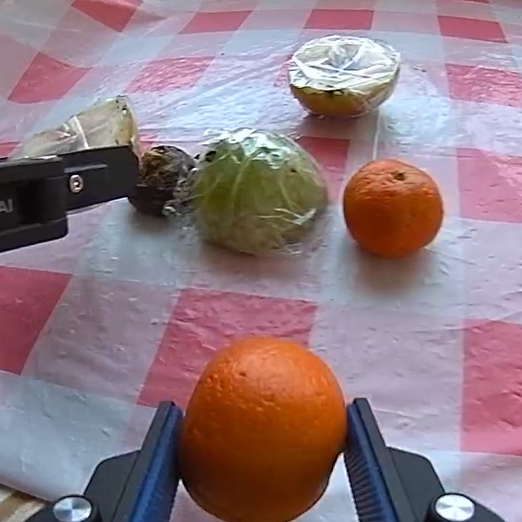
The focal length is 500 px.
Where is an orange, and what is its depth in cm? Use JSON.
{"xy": [261, 440], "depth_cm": 9.8}
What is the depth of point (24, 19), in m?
0.359
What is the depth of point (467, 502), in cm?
7.7
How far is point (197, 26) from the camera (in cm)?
40.8
